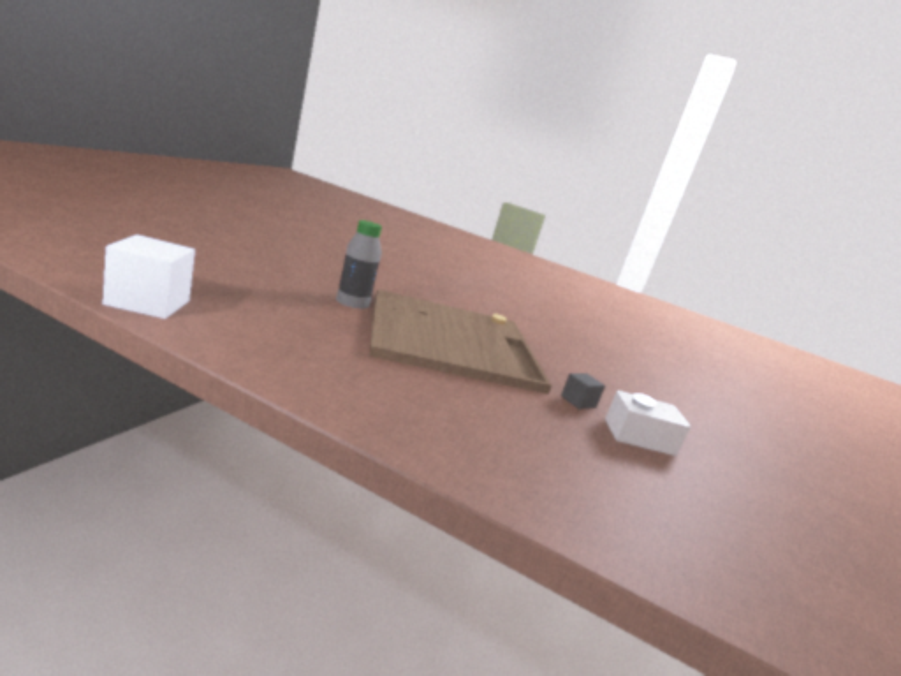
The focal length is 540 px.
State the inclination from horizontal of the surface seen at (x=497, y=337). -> 1°
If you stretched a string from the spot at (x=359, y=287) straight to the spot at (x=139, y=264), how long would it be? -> 253 mm
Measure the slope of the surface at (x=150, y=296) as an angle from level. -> 90°
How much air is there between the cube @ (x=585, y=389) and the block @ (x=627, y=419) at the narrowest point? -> 19 mm
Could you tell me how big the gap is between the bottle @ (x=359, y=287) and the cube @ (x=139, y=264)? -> 182 mm
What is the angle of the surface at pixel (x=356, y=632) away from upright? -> 90°
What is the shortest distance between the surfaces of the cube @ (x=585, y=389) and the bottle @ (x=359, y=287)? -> 272 mm
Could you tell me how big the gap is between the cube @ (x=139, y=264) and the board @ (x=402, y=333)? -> 195 mm
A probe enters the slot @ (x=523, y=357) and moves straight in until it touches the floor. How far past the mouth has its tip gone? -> 10 mm
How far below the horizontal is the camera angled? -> 20°
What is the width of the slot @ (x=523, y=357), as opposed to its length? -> 26 mm
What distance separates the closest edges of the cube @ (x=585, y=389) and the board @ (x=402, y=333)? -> 14 mm
